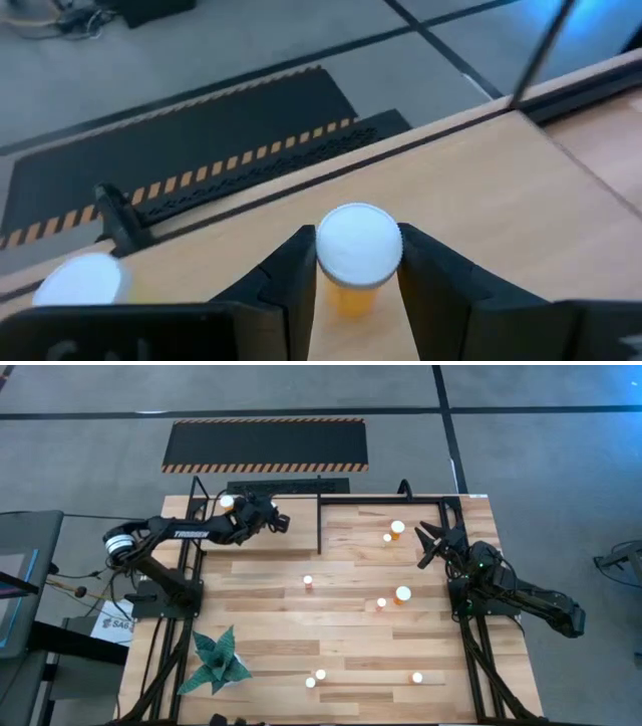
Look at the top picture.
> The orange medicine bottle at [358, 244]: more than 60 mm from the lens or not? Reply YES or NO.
YES
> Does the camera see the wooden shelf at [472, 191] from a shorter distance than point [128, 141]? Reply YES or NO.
YES
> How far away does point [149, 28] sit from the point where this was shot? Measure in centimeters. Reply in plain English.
Point [149, 28] lies at roughly 211.5 cm from the camera.
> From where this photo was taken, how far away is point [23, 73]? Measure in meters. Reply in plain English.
Point [23, 73] has a depth from the camera of 1.896 m.
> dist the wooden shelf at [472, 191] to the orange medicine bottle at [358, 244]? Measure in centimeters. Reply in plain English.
As the crow flies, the wooden shelf at [472, 191] to the orange medicine bottle at [358, 244] is 11.4 cm.
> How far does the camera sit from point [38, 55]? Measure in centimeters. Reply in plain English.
The depth of point [38, 55] is 200.6 cm.
